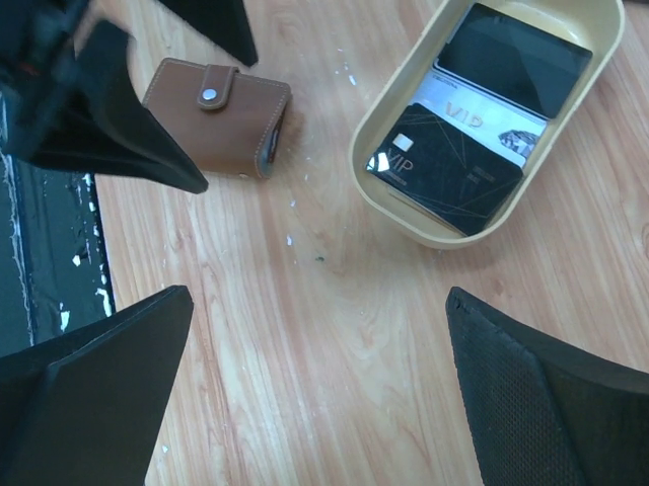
How far into the scene is pixel (174,325), counting from the camera?
Around 13.9cm

How far into the scene is pixel (530,425), counting from the camera?
Around 8.5cm

How far into the scene is pixel (514,184), counting from the camera?
Around 27.2cm

